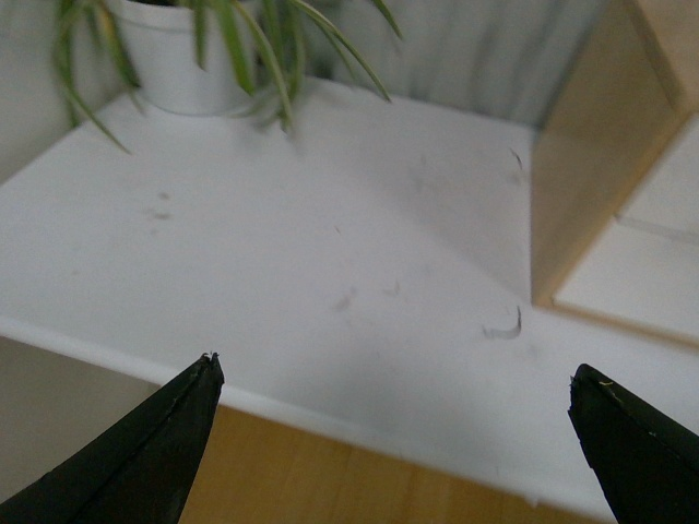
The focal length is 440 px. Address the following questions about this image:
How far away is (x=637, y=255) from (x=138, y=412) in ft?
1.187

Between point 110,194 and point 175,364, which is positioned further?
point 110,194

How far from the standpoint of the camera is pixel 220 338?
0.353 metres

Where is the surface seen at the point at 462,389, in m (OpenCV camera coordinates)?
(0.089, 0.095, 0.342)

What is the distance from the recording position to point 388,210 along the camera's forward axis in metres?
0.487

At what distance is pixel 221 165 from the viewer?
0.508 meters

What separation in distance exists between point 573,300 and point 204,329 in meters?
0.319

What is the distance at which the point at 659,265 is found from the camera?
332 mm

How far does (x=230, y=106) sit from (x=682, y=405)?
0.559 m

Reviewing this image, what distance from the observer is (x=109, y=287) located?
37.7cm

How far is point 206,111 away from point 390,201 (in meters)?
0.250

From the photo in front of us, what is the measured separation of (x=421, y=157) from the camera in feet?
1.839

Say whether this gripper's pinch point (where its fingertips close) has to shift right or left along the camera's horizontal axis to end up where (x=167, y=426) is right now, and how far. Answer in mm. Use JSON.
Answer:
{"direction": "left", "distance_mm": 41}

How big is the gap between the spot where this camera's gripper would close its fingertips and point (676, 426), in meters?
0.056

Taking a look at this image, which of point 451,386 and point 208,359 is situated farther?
point 451,386

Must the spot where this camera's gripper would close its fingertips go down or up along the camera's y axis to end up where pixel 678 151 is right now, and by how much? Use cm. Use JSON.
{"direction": "up", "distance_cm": 9.4}

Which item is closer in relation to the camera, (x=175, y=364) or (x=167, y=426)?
(x=167, y=426)

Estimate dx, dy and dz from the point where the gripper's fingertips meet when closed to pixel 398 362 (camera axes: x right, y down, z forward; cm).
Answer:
(3.0, 5.5, 25.1)

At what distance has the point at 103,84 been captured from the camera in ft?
1.733

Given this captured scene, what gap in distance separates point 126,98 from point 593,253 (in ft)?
1.902

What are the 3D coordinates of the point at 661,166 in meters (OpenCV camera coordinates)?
(0.200, -0.065, 0.276)

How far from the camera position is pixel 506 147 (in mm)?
596

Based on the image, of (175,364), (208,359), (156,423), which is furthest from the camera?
(175,364)

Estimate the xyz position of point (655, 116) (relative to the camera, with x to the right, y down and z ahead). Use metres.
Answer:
(0.191, -0.095, 0.269)

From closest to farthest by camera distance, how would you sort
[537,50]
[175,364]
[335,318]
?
1. [175,364]
2. [335,318]
3. [537,50]

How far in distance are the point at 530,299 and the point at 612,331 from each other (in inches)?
2.98

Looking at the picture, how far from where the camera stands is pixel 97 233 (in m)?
0.419
